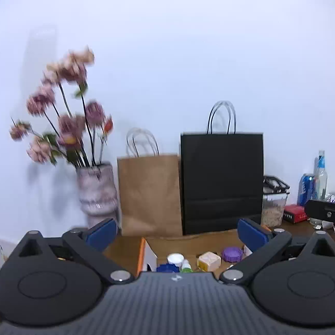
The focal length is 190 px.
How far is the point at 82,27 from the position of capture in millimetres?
588

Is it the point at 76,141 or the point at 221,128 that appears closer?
the point at 76,141

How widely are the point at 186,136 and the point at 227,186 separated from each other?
7.63 inches

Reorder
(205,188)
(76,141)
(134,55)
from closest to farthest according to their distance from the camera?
(76,141) → (205,188) → (134,55)

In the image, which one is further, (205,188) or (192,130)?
(192,130)

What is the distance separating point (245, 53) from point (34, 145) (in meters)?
0.777

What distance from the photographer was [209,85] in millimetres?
618

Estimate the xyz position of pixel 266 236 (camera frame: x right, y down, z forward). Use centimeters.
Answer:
(5.5, 3.9, 9.3)

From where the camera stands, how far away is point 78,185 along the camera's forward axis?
56.7 centimetres

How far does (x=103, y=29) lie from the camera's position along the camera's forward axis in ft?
1.938

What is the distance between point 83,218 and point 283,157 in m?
0.824

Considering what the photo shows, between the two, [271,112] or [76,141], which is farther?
[271,112]

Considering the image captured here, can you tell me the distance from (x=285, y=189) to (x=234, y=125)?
0.289 metres

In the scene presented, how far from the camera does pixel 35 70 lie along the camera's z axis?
0.615 meters

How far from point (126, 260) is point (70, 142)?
34.5 centimetres

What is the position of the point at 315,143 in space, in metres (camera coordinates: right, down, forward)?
(0.625, -0.106, 0.633)

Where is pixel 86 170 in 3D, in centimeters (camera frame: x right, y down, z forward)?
(-24.3, 0.8, 54.3)

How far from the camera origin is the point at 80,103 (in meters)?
0.636

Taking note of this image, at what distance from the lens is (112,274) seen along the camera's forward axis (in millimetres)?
60

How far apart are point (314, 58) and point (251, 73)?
1.291 feet

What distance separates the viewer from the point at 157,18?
0.581 meters

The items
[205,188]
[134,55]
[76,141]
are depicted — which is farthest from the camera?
[134,55]

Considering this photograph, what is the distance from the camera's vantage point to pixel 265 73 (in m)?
0.602
